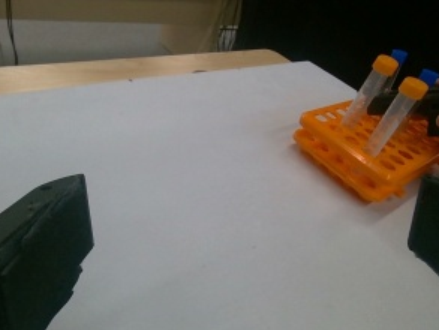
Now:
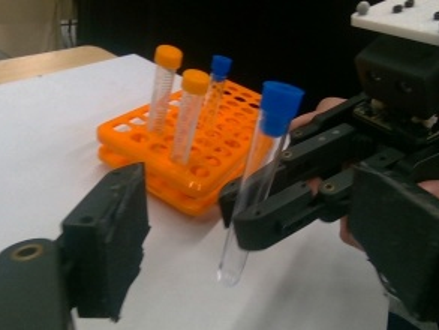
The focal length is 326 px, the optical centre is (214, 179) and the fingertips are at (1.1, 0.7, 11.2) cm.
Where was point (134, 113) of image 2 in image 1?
[329, 108]
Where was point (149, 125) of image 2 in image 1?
[343, 119]
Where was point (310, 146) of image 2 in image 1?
out of view
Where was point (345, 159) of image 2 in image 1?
out of view
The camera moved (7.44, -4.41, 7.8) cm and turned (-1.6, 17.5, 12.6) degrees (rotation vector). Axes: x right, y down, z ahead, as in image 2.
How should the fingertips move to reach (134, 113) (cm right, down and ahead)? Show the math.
Match in image 1: (329, 108)
Lens distortion: small
Without the rotation = (329, 108) rotated by (1.6, -17.5, -12.6) degrees = (208, 90)
Disparity in x = 208 - 134 = 74 px
Pixels from centre = 208 - 214 = -6 px
Depth = (focal length * move right - pixels from centre * move ahead) / disparity = (326 * 7.44 - (-6) * 7.8) / 74 = (2425.44 - (-46.8)) / 74 = 2472.24 / 74 = 33.4 cm
Right of the camera = (x - centre x) * depth / focal length = (134 - 214) * 33.4 / 326 = -8.2 cm
Down from the camera = (y - centre y) * depth / focal length = (113 - 179) * 33.4 / 326 = -6.8 cm
From the fingertips = (right, down, depth) - fingertips = (-8.2, -6.8, 33.4) - (1.1, 0.7, 11.2) = (-9.3, -7.5, 22.2) cm
Between the fingers? no
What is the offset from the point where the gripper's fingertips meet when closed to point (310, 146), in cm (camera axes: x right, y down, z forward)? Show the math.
Match in image 1: out of view, so can't triangulate
Depth by eye ≈ 17.5 cm
Right of the camera = (x - centre x) * depth / focal length = (310 - 214) * 17.5 / 326 = 5.2 cm
Down from the camera = (y - centre y) * depth / focal length = (146 - 179) * 17.5 / 326 = -1.8 cm
From the fingertips = (right, down, depth) - fingertips = (5.2, -1.8, 17.5) - (1.1, 0.7, 11.2) = (4.1, -2.5, 6.3) cm
Between the fingers? no
